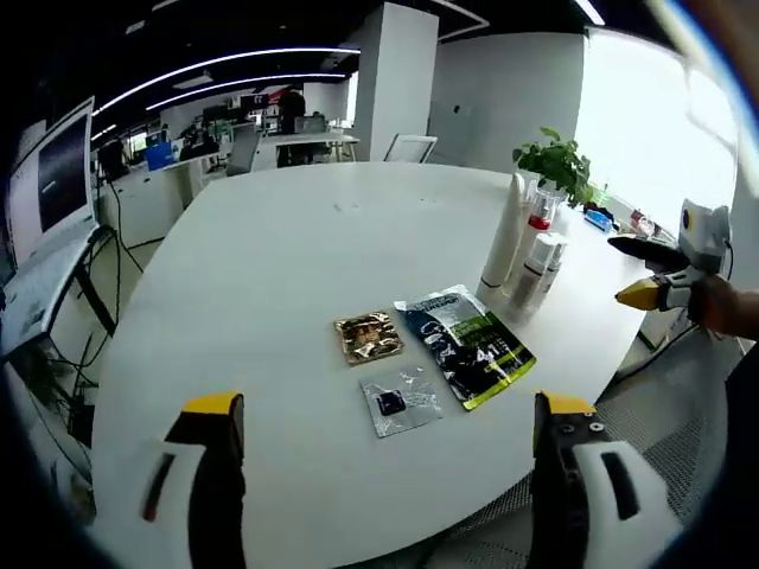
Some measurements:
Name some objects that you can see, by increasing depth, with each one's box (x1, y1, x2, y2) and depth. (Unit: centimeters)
1. clear plastic packet: [361, 366, 442, 437]; 21.5 cm
2. clear plastic packet: [395, 284, 536, 410]; 25.6 cm
3. clear plastic packet: [334, 312, 403, 365]; 27.2 cm
4. white squeeze tube: [477, 173, 529, 302]; 29.4 cm
5. green potted plant: [512, 127, 593, 207]; 70.4 cm
6. white office chair: [384, 134, 438, 164]; 118.0 cm
7. white office chair: [225, 126, 262, 177]; 156.5 cm
8. computer monitor: [203, 106, 229, 122]; 324.5 cm
9. computer monitor: [241, 94, 269, 111]; 330.7 cm
10. computer monitor: [227, 107, 248, 122]; 340.6 cm

